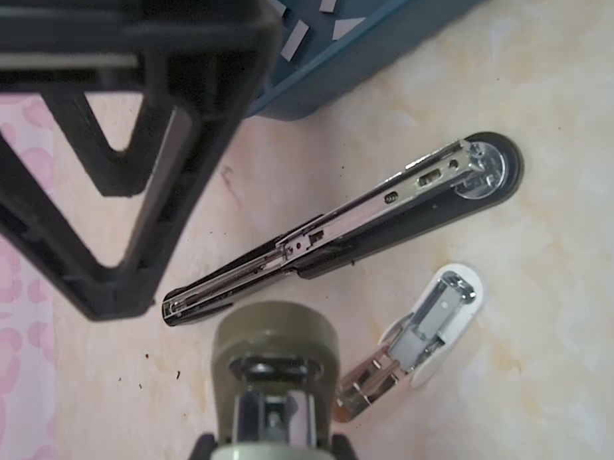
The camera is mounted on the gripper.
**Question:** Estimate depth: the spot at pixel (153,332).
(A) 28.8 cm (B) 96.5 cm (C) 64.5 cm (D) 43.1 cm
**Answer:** D

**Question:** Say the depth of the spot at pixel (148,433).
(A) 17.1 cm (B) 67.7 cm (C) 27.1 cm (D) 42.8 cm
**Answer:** D

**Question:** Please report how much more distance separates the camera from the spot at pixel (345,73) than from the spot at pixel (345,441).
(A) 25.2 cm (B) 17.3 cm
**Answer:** B

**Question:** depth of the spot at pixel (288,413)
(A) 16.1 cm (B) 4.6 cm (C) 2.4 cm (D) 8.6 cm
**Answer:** D

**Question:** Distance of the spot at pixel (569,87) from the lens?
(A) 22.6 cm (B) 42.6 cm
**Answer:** A

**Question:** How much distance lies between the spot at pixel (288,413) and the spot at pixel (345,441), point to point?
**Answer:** 1.5 cm.

